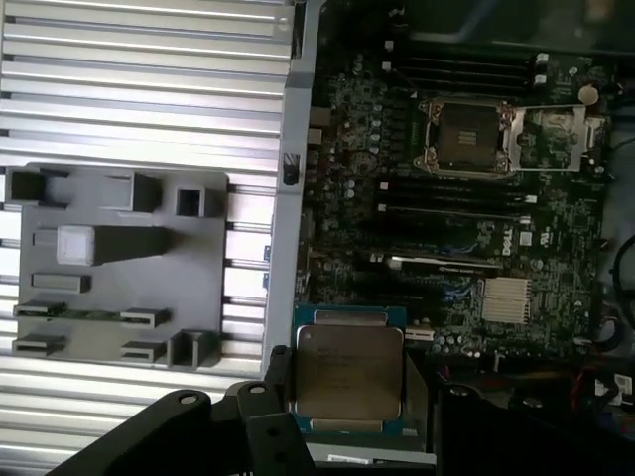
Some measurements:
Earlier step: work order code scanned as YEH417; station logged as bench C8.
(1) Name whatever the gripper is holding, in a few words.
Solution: A computer processor chip
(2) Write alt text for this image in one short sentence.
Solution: A robot gripper holds a processor near an open Dell computer, with a grey fixture on a ribbed metal surface to the left.
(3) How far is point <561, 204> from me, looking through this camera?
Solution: Looks like 39.0 cm.
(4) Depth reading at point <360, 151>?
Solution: Estimated at 38.9 cm.
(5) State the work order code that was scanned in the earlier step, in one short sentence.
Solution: The scanned work order code was YEH417.
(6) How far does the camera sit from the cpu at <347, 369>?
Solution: The depth is 15.8 cm.
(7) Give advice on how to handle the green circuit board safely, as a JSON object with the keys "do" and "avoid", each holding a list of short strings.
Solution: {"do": ["ground against static first", "work with the power disconnected", "approach the socket slowly from above"], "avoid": ["touching the socket contacts", "pressing on small components", "snagging the cables"]}
